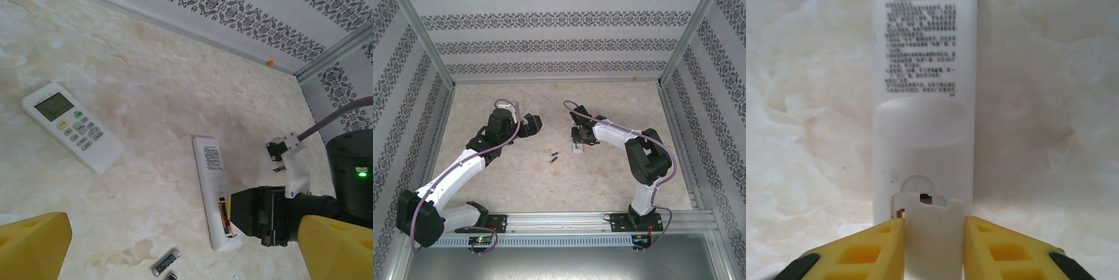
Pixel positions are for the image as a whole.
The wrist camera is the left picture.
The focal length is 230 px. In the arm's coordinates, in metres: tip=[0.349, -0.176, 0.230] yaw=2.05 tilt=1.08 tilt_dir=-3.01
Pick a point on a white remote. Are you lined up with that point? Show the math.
White remote: pixel (213, 189)
Where the gripper would land, going straight down: (79, 254)
Offset right in the image ≈ 0.174 m
Offset up in the image ≈ 0.100 m
Image right, in the arm's axes = (cos(yaw), sin(yaw)) = (cos(2.05), sin(2.05)) = (-0.461, 0.887)
Image up, in the arm's axes = (-sin(yaw), cos(yaw)) = (-0.887, -0.461)
Move = offset right · image right + offset up · image up = 0.174 · (-0.461, 0.887) + 0.100 · (-0.887, -0.461) = (-0.169, 0.108) m
Target = tip + move = (0.349, -0.176) + (-0.169, 0.108) = (0.180, -0.068) m
Distance to move = √((-0.169)² + 0.108²) = 0.201 m
Lined up (within 0.02 m)? 0.201 ≥ 0.02, so no
